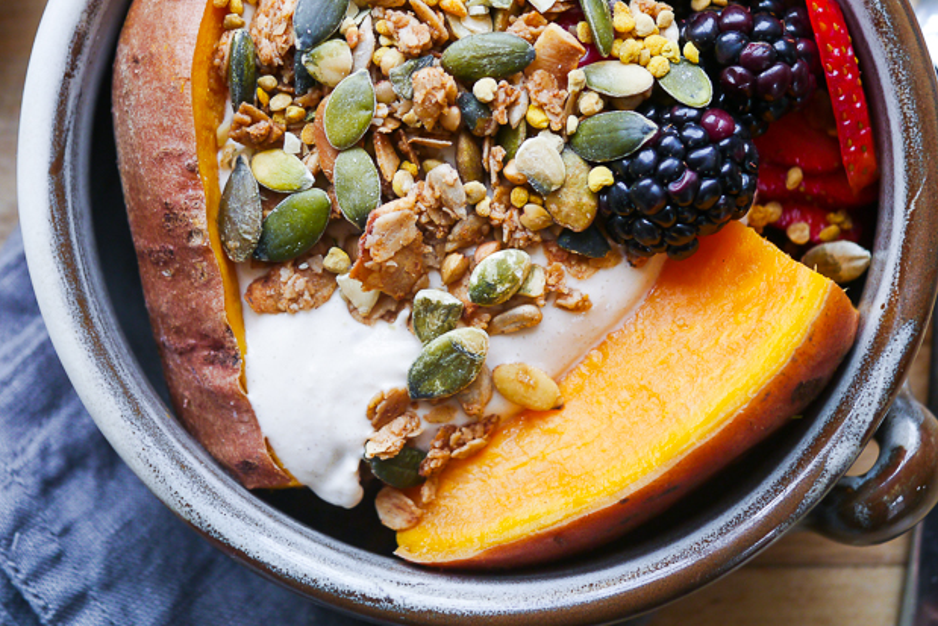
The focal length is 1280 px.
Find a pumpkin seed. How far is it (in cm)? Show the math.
Pixel: (240, 212)
Endpoints: (238, 261), (241, 156)
Size in the image = sqrt((241 - 238)^2 + (261 - 156)^2) = 105 px
Real size ≈ 1.6 cm
Distance from the camera = focal length * real size / size in the image = 1280 * 1.6 / 105 = 19.5 cm
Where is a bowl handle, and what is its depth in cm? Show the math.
Pixel: (890, 479)
Endpoints: (841, 541), (937, 420)
Size in the image = sqrt((937 - 841)^2 + (541 - 420)^2) = 154 px
Real size ≈ 2.3 cm
Distance from the camera = focal length * real size / size in the image = 1280 * 2.3 / 154 = 19.1 cm
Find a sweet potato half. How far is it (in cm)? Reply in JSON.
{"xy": [185, 190], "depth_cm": 18.7}
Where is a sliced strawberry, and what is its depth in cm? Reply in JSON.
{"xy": [841, 82], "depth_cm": 19.1}
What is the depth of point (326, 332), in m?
0.191
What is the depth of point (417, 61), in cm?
19.0
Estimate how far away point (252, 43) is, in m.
0.192
